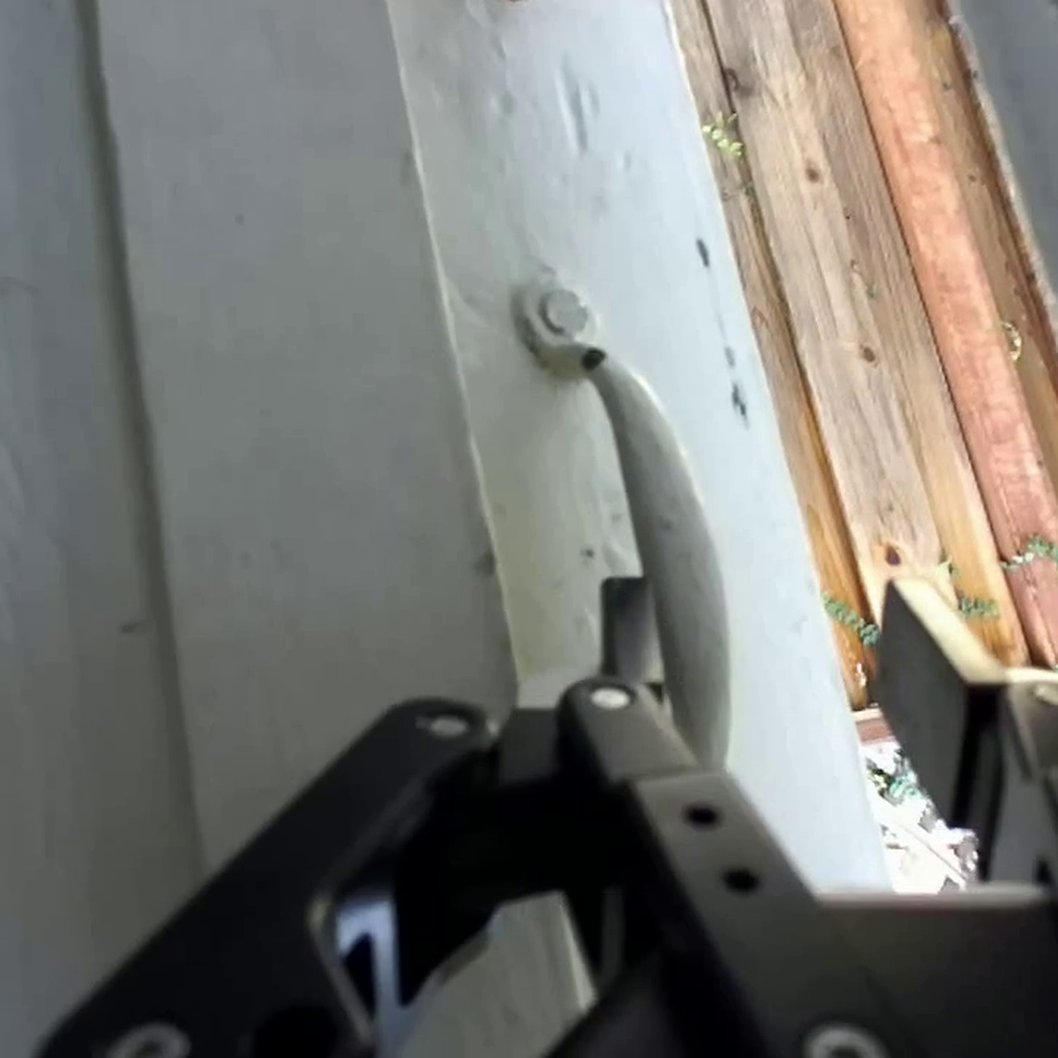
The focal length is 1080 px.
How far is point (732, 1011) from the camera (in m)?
0.072
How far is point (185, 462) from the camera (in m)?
0.158
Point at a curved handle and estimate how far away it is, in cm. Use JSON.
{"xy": [656, 468], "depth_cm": 18.4}
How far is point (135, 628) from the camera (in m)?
0.152
